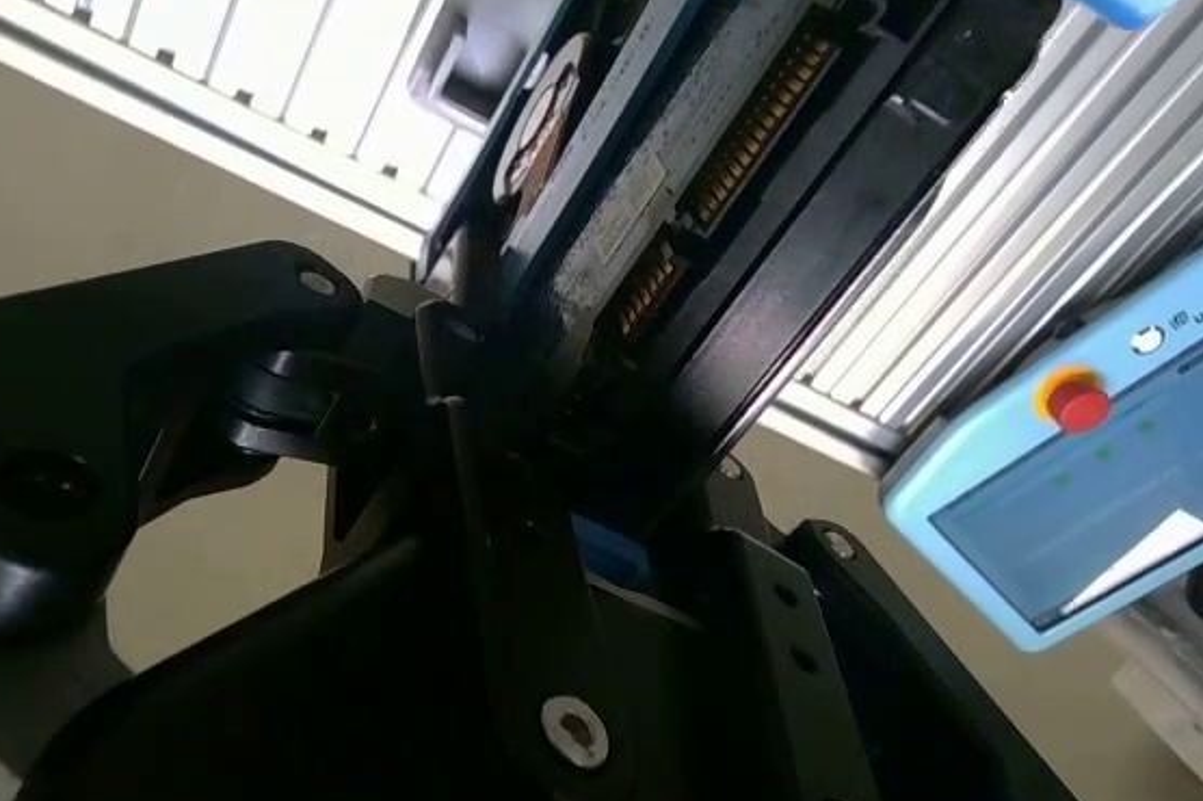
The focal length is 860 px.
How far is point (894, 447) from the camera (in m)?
0.556
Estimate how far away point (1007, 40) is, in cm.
8.9
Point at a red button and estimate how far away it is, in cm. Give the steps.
Pixel: (1078, 403)
Endpoints: (1059, 386), (1098, 426)
Span in pixels = sqrt((1098 - 1059)**2 + (426 - 386)**2) = 56 px
True span ~ 3.1 cm
Depth = focal length * true span / span in pixels = 860 * 3.1 / 56 = 47.6 cm
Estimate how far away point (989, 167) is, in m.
0.454
